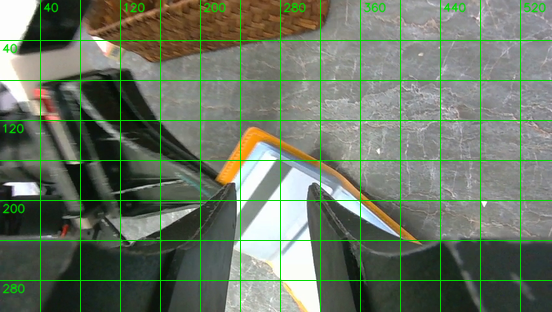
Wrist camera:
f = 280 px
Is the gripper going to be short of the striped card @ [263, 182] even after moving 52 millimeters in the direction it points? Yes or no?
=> no
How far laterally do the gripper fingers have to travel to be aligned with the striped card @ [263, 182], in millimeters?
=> left by 6
